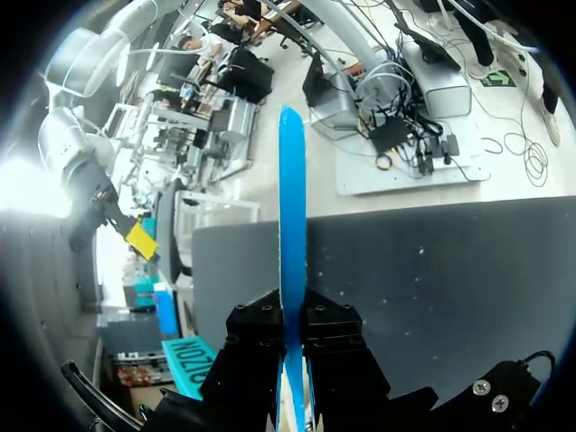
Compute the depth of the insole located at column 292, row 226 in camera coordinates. 7.8cm
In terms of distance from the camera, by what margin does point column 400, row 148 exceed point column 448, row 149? 21.3cm
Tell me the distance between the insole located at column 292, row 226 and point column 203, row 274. 54.7cm
